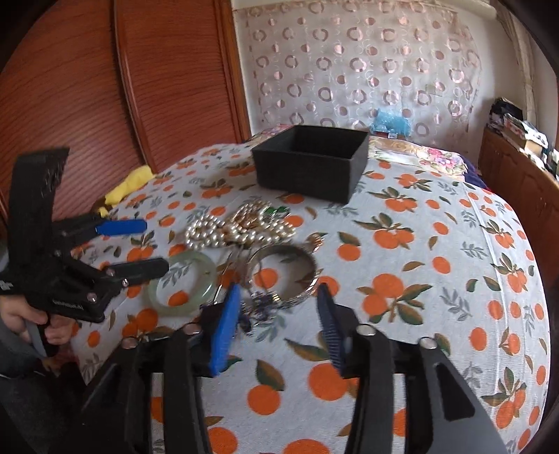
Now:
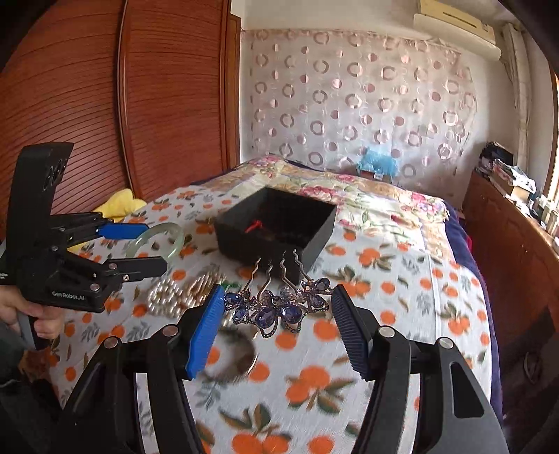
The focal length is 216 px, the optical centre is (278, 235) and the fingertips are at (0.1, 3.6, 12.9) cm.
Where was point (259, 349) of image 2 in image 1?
[322, 264]
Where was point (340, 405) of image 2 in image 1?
[421, 314]
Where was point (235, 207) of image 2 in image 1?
[270, 140]
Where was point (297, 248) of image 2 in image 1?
[343, 160]
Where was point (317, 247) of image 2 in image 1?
[356, 173]
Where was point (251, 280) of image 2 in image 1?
[298, 203]
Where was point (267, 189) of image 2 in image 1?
[297, 127]
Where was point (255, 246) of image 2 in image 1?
[301, 166]
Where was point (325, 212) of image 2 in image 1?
[359, 140]
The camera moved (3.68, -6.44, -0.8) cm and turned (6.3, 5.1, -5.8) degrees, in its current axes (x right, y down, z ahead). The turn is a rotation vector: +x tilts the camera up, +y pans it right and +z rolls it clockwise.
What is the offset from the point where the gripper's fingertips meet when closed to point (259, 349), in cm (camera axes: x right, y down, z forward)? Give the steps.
Same point in image 1: (322, 264)
Lens distortion: too large to triangulate
Estimated depth ≈ 18.9 cm
Right of the camera ≈ -1.8 cm
Down from the camera ≈ 11.1 cm
Offset = (right, down, depth) − fingertips = (-1.8, 11.1, 18.9) − (0.1, 3.6, 12.9) = (-1.9, 7.5, 6.0) cm
Is that point where the fingertips would close? no
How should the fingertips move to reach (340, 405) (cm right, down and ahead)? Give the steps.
Same point in image 1: (421, 314)
Lens distortion: too large to triangulate
Estimated depth ≈ 13.9 cm
Right of the camera ≈ 5.5 cm
Down from the camera ≈ 14.9 cm
Offset = (right, down, depth) − fingertips = (5.5, 14.9, 13.9) − (0.1, 3.6, 12.9) = (5.4, 11.3, 1.0) cm
Is that point where the fingertips would close? no
